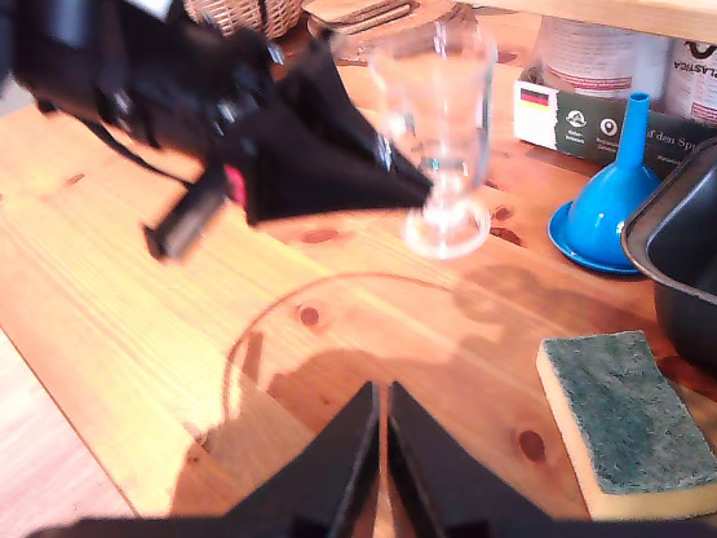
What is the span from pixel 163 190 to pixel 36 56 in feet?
0.977

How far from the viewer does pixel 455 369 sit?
33.7 cm

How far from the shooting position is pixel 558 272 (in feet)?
1.248

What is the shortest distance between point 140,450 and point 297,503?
0.961 feet

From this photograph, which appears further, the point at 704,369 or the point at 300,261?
the point at 300,261

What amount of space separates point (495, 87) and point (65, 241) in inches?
17.08

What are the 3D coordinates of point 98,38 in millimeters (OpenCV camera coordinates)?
(-113, -101, 262)

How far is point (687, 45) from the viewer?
0.366m

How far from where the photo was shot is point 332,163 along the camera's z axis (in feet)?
0.900

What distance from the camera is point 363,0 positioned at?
0.726m

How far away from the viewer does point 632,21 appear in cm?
34.7

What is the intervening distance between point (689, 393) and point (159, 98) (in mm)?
297

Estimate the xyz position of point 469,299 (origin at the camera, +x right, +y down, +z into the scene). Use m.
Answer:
(0.072, 0.020, 0.378)

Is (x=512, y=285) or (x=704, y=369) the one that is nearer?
(x=704, y=369)

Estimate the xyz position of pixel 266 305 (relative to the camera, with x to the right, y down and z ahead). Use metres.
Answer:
(-0.064, 0.026, 0.412)

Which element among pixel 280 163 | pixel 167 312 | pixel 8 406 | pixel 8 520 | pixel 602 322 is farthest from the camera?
pixel 8 406

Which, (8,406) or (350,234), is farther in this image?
(8,406)

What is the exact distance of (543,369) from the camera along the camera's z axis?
0.308 m

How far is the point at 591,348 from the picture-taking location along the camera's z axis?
29.9 centimetres

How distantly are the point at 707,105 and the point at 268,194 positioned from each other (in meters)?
0.290

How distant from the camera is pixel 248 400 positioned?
351 mm

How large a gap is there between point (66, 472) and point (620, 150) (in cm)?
153.4

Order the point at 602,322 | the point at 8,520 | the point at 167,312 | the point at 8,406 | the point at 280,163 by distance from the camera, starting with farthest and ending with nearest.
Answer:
the point at 8,406 → the point at 8,520 → the point at 167,312 → the point at 602,322 → the point at 280,163
